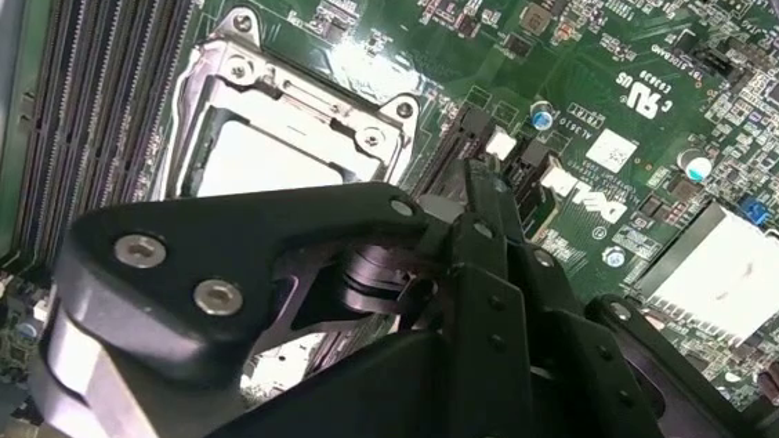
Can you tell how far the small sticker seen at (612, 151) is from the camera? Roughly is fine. About 18 cm from the camera.
